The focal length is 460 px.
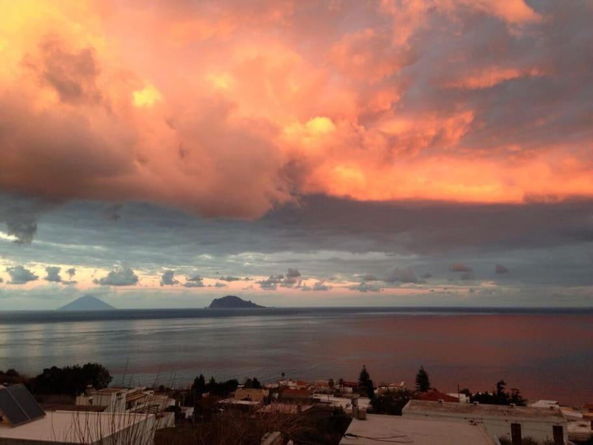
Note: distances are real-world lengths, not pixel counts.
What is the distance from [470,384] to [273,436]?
138ft

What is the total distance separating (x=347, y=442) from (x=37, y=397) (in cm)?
1540

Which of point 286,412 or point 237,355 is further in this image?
point 237,355

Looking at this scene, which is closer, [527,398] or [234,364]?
[527,398]

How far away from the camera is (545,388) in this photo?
42.5m

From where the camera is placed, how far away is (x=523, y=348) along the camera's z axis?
77000 mm

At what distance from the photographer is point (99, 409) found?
1101 centimetres

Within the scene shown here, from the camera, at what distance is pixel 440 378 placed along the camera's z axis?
47.9 meters

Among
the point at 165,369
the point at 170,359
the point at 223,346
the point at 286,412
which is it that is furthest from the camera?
the point at 223,346

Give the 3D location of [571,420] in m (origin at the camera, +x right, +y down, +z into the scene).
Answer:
(12.92, 9.28, 21.61)

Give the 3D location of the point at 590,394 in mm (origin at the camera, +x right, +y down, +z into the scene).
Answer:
(25310, 14815, 39719)

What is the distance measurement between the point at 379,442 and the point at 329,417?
5.83 metres

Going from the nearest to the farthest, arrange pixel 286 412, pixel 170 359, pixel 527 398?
pixel 286 412, pixel 527 398, pixel 170 359

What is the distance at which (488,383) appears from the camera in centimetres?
4447

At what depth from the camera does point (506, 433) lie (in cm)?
1477

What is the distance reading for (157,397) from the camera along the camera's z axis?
16625 mm

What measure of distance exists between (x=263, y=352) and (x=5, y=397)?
61.7 metres

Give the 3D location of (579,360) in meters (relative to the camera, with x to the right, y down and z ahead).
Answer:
(38.32, 18.72, 62.50)

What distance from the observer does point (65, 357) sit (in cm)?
6006

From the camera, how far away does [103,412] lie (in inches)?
412

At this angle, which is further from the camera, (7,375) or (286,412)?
(7,375)

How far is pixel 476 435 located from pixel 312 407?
31.3ft

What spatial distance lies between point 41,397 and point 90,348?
58.3 meters
